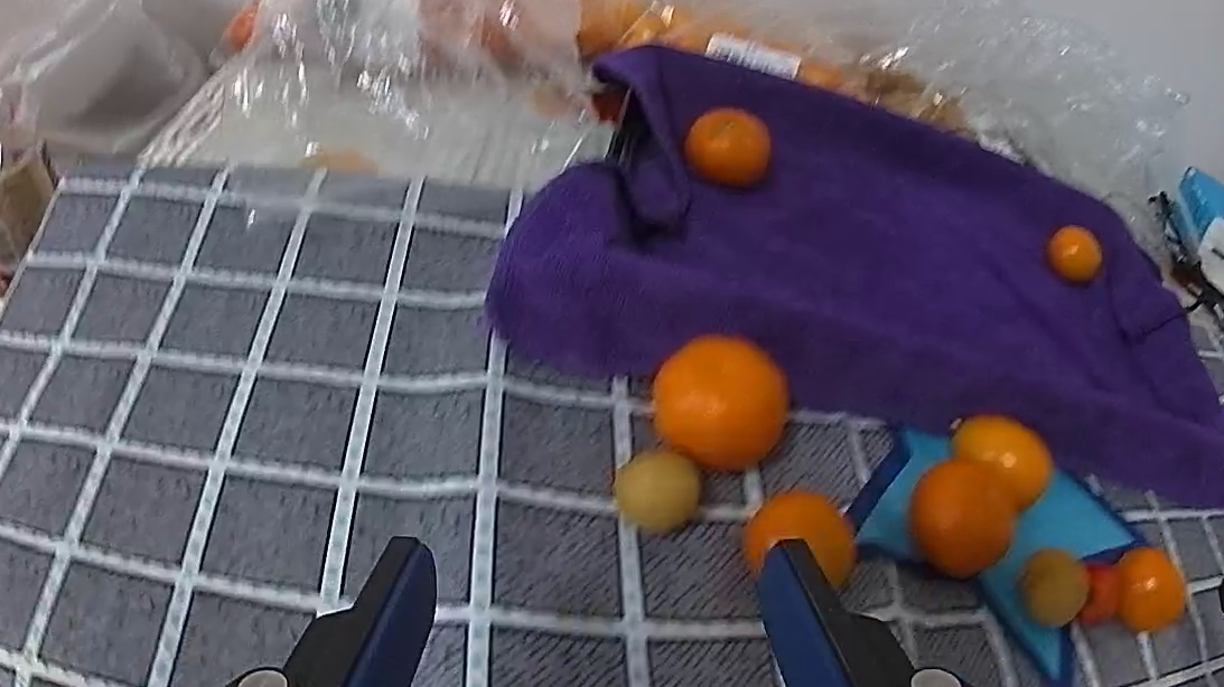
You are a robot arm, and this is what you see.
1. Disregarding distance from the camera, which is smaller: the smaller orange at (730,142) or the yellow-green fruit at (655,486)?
the yellow-green fruit
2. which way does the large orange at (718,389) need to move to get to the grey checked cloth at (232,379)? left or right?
left
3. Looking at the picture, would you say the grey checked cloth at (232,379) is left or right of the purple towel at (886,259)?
left
